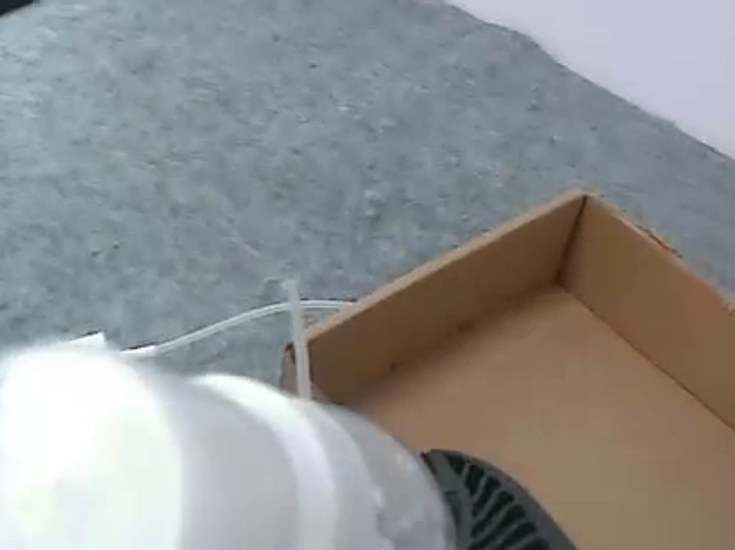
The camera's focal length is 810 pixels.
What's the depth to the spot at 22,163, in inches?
approx. 15.4 in
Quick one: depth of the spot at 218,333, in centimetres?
approx. 33.6 cm
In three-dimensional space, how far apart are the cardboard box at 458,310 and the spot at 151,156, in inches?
approx. 7.0 in
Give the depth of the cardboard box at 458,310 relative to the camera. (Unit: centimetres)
approx. 34.1 cm
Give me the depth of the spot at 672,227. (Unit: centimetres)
approx. 42.2 cm
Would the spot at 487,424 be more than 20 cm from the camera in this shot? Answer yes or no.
yes
